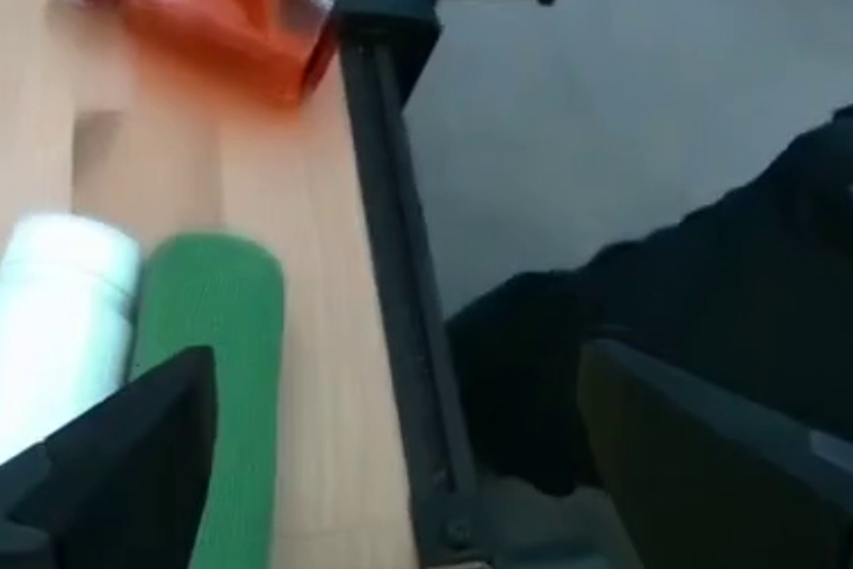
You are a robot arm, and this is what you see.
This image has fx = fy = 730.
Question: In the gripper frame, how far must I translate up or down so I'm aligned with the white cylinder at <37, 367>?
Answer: 0.028 m down.

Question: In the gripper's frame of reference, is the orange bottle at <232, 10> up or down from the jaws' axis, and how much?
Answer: 0.045 m up.

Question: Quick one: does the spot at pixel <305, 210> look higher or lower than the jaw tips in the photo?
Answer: Higher.

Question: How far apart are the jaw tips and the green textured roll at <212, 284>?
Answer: 0.083 m.

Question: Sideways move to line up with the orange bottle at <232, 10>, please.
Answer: 0.041 m to the left.

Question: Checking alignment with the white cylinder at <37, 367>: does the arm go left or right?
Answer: Left.

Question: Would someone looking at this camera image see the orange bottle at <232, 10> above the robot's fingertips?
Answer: Yes.

